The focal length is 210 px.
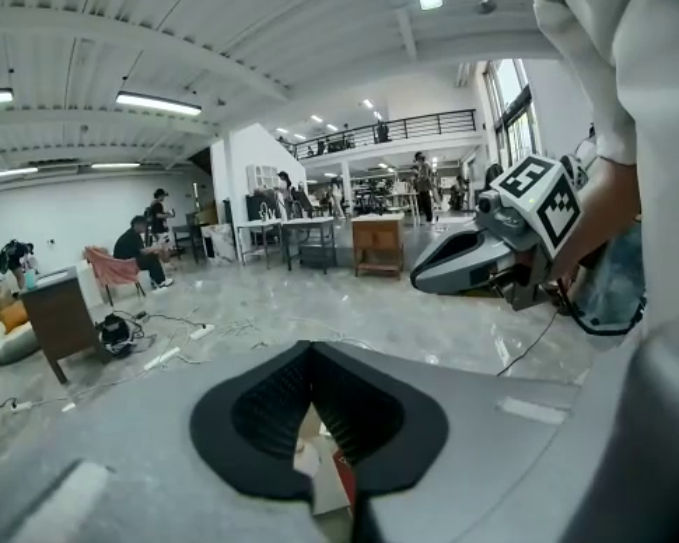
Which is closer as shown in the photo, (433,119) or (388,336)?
(388,336)

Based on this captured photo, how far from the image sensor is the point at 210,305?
7.066ft

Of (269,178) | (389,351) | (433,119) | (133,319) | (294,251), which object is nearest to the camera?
(389,351)

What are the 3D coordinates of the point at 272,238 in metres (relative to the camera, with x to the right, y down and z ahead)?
(-1.331, -0.645, 4.004)

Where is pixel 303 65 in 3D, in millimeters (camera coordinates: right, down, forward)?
(-370, -2660, 1937)

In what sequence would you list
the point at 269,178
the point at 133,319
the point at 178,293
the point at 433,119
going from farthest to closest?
the point at 433,119, the point at 269,178, the point at 178,293, the point at 133,319

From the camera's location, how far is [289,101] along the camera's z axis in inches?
99.90

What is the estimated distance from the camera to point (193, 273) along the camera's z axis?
10.717 feet

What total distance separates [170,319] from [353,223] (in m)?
2.422

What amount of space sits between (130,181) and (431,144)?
379.01 inches

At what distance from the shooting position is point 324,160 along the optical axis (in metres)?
7.904

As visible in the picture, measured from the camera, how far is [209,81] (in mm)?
1797

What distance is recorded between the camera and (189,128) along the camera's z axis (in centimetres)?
275.9

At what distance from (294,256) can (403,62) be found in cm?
325.1

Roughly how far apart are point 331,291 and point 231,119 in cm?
367.6

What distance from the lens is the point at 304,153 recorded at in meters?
8.114

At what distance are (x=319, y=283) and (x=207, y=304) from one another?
1411 millimetres

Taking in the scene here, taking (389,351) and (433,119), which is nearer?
(389,351)

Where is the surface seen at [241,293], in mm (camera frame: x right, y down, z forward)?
(-1226, 300, 2493)

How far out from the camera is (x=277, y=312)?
204.8 cm

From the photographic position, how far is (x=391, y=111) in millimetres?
6705

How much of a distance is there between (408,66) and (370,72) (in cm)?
49.1

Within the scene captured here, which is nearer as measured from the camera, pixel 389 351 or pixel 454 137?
pixel 389 351
